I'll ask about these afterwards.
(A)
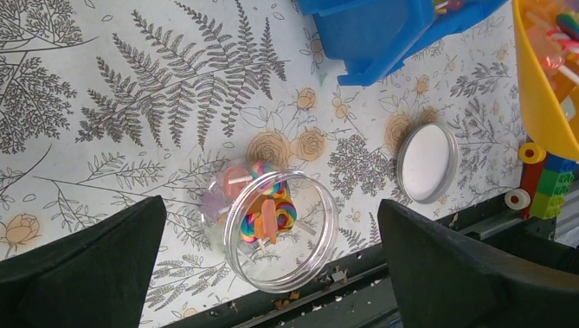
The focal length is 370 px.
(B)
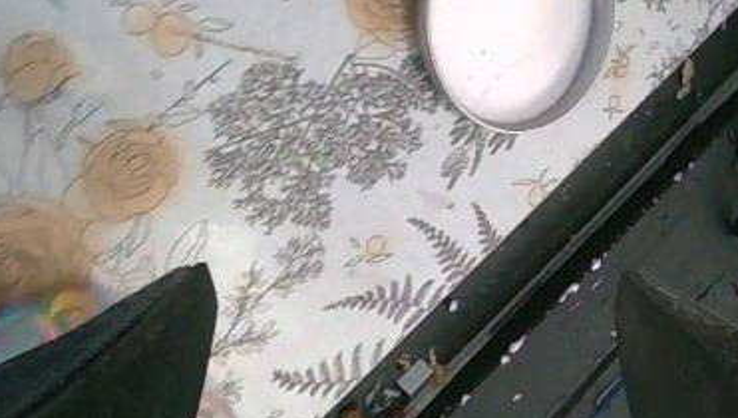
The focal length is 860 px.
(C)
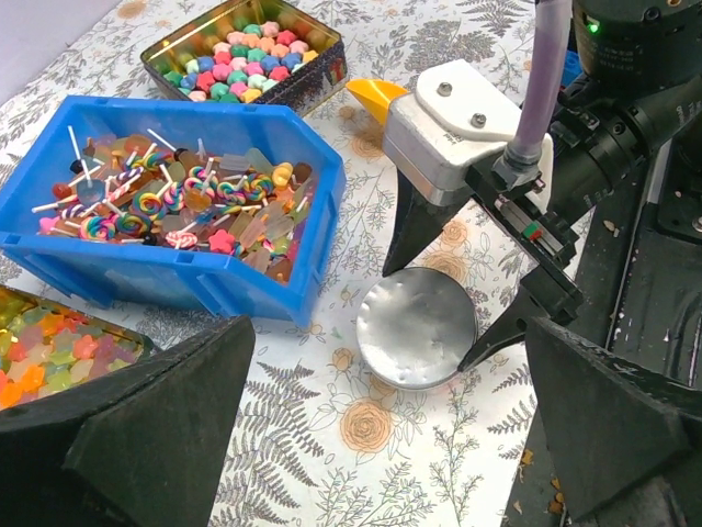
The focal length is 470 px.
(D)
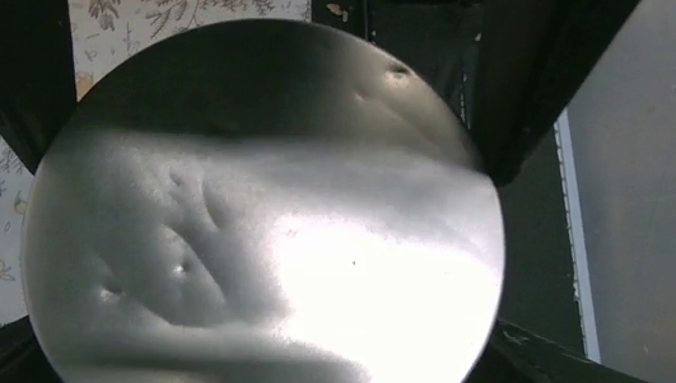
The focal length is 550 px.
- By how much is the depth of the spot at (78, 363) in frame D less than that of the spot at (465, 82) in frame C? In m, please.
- 0.098 metres
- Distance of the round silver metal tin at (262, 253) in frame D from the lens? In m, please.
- 0.088 metres
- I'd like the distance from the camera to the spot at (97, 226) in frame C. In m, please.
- 0.393 metres
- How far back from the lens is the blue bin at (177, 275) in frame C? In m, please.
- 0.331 metres
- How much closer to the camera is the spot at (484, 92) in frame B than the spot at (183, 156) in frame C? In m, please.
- 0.113 metres
